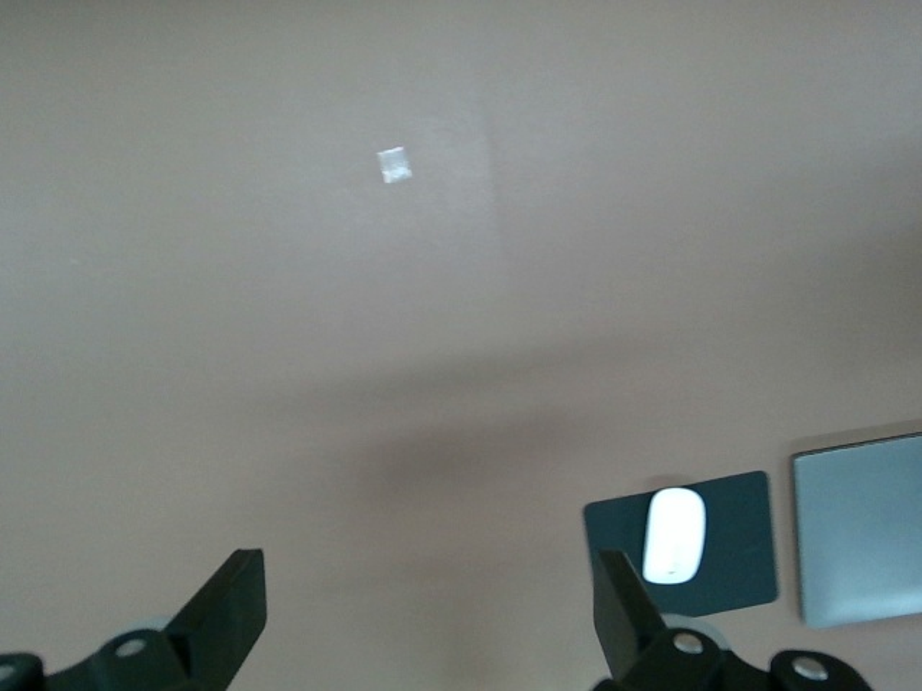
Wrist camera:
Query: Check whether the width of the mouse is under 3 centimetres.
Result: no
Query: Camera distance of the laptop? In centimetres, please.
Result: 61.3
